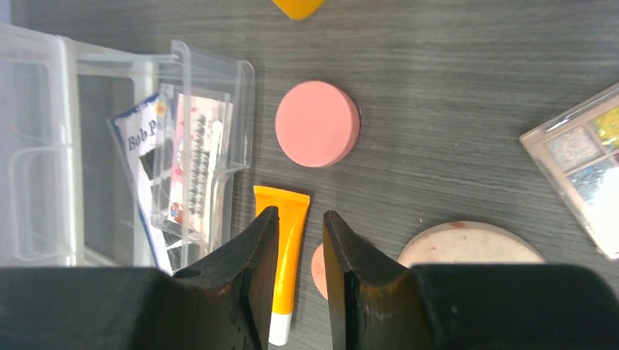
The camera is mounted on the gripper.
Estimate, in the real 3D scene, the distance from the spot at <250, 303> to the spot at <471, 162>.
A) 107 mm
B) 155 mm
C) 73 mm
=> B
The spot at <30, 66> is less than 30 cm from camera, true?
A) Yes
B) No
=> A
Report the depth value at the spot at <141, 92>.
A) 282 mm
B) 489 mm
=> A
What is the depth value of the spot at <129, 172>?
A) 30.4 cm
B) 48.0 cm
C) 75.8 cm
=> A
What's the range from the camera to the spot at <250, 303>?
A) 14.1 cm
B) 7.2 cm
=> B
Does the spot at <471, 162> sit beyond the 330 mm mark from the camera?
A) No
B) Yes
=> A
